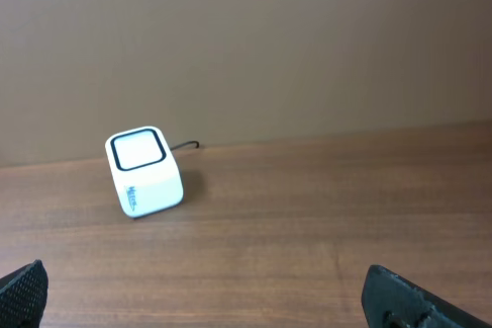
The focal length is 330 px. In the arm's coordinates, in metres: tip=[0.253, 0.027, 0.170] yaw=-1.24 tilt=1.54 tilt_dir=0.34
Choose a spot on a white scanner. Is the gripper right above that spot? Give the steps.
White scanner: pixel (143, 167)
Spot straight below the gripper: below the image
Error right in the image ≈ -0.107 m
Error up in the image ≈ 0.336 m
Image right, in the arm's axes = (cos(yaw), sin(yaw)) = (cos(-1.24), sin(-1.24)) = (0.325, -0.946)
Image up, in the arm's axes = (-sin(yaw), cos(yaw)) = (0.946, 0.325)
Move = error right · image right + error up · image up = -0.107 · (0.325, -0.946) + 0.336 · (0.946, 0.325) = (0.283, 0.210) m
Goal = tip + move = (0.253, 0.027) + (0.283, 0.210) = (0.536, 0.237) m
Length of the move = √(0.283² + 0.210²) = 0.352 m
Lined up (within 0.02 m)? 0.352 ≥ 0.02, so no
